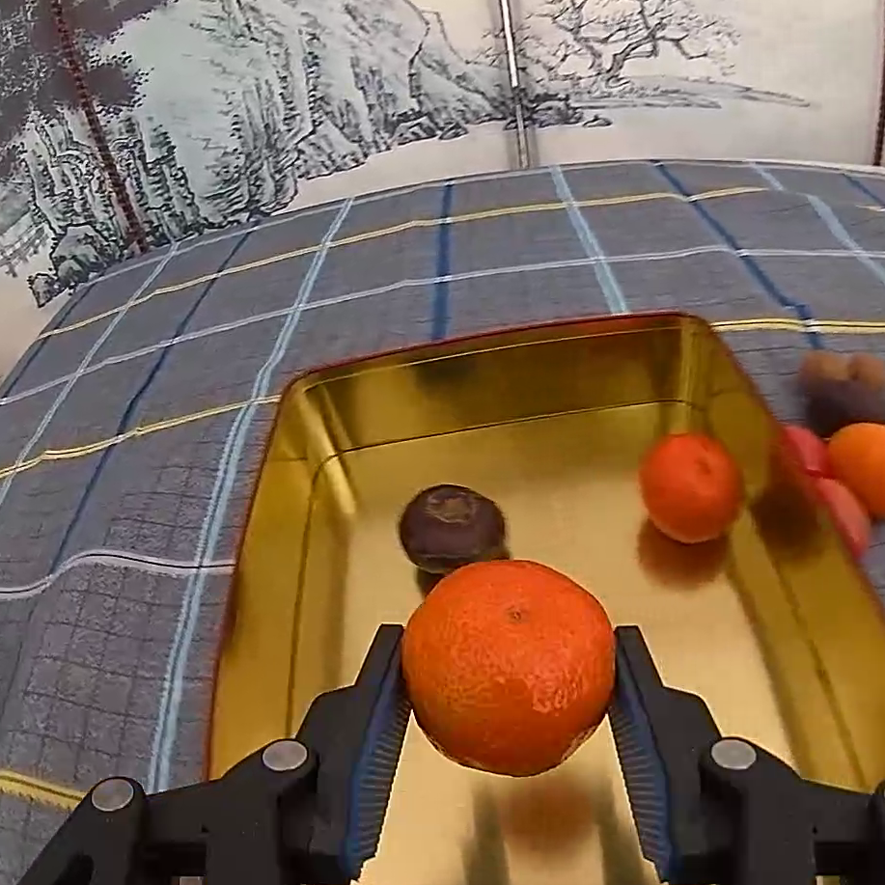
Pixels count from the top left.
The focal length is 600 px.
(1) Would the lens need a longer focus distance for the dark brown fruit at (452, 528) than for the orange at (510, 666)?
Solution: yes
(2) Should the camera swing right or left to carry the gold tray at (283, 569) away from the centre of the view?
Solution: right
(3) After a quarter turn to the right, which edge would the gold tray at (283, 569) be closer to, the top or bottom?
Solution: top
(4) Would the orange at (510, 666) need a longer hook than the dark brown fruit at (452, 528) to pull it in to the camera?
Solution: no
